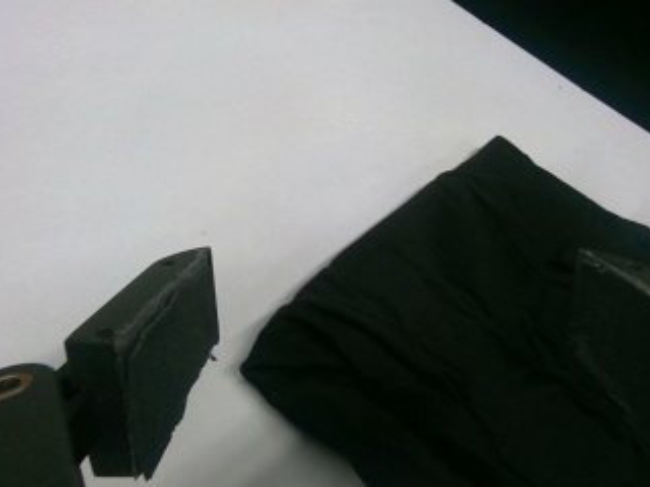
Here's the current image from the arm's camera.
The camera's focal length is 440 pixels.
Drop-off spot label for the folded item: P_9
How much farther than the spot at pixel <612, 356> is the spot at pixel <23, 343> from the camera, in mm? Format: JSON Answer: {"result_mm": 58}
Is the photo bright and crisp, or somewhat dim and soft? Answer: The photo is somewhat dim and soft.
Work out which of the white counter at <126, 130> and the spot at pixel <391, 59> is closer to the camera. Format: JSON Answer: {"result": "white counter at <126, 130>"}
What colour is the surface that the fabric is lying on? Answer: The surface is white.
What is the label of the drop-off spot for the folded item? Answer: The drop-off spot is labelled P_9.
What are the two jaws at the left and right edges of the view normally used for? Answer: They are normally used for gripping and picking up objects.
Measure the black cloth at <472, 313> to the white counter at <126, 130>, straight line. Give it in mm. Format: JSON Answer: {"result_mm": 168}
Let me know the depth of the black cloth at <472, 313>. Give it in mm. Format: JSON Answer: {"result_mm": 173}
